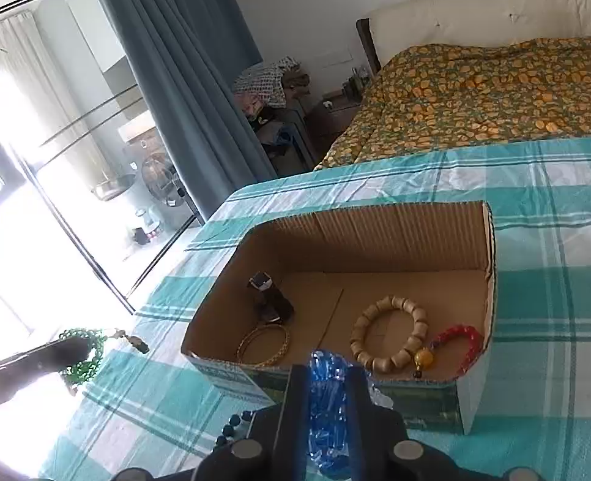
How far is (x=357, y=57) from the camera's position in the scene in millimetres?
2293

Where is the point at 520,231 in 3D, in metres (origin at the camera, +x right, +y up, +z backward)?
(0.272, 0.016, -0.399)

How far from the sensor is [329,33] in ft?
7.393

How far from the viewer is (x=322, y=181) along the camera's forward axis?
73.8 cm

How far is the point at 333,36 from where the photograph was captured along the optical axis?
2257 millimetres

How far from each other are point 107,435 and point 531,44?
2.283 metres

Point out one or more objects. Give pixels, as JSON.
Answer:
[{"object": "blue bead bracelet", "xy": [329, 416]}]

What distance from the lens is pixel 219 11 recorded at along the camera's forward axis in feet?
7.289

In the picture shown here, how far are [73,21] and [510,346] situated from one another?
3.373 meters

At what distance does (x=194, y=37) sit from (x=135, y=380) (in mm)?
1870

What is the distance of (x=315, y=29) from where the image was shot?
2271mm

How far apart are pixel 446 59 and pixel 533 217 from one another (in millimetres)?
1697

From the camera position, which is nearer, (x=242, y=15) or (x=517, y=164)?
(x=517, y=164)

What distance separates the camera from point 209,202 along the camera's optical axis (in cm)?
200.5

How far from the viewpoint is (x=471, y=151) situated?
0.604 metres

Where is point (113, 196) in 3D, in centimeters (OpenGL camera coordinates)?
(-150.7, 38.3, -284.8)

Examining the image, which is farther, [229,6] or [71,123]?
[71,123]

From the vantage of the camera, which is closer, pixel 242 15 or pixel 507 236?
pixel 507 236
